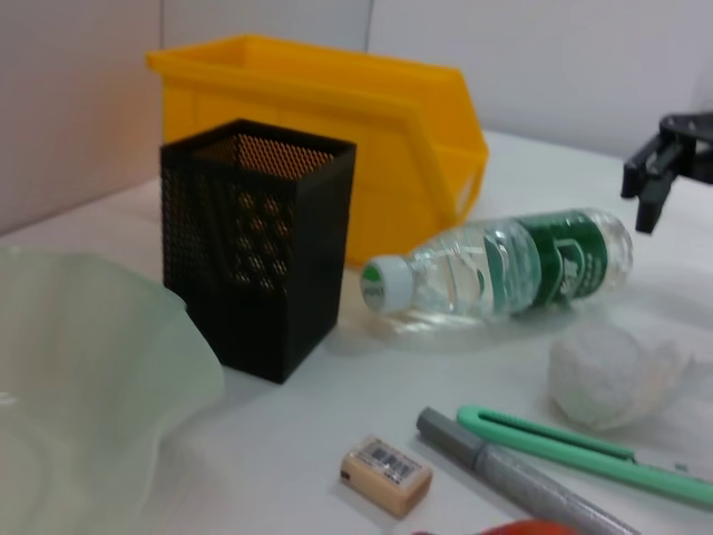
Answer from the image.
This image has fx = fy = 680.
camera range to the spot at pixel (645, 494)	29.9cm.
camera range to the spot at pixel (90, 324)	31.0cm.
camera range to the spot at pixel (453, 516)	27.6cm.
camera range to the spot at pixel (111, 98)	50.8cm.
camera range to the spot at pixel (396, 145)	41.5cm.
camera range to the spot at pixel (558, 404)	33.8cm.
